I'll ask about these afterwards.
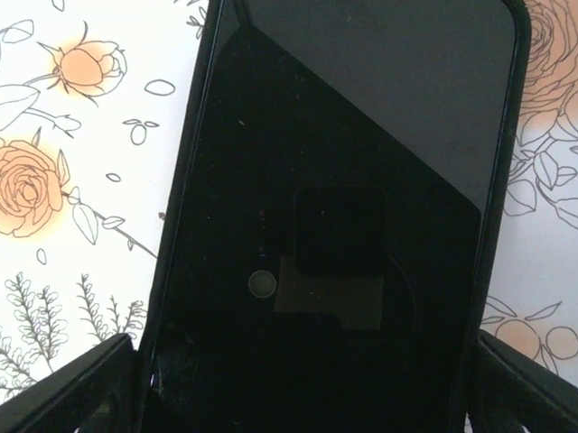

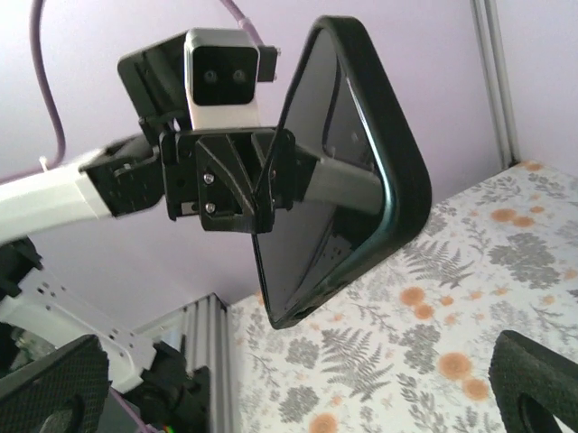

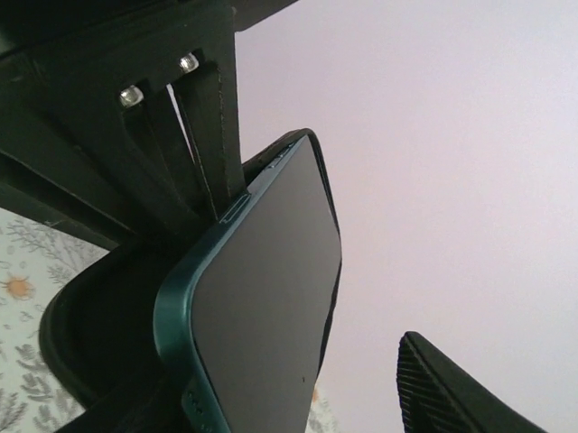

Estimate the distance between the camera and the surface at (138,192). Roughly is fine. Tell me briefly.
Roughly 8 cm from the viewpoint.

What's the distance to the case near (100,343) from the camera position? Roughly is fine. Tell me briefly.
Around 8 cm.

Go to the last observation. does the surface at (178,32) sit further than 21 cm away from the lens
no

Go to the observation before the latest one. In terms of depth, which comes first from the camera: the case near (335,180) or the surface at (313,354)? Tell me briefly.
That would be the case near (335,180).

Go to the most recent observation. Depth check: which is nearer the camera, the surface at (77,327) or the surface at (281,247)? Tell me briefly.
Looks like the surface at (77,327).

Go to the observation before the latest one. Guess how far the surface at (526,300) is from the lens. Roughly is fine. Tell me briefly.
I'd estimate 54 cm.

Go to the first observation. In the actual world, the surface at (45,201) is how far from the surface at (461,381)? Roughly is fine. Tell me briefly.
approx 12 cm

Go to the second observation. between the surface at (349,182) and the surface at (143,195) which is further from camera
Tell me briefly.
The surface at (143,195), it's more distant.

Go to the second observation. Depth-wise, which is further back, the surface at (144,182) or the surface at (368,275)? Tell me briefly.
The surface at (368,275) is farther.

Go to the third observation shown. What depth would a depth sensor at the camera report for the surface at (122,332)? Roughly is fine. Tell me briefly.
Close to 9 cm.

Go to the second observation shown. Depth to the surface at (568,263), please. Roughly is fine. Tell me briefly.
Roughly 56 cm.

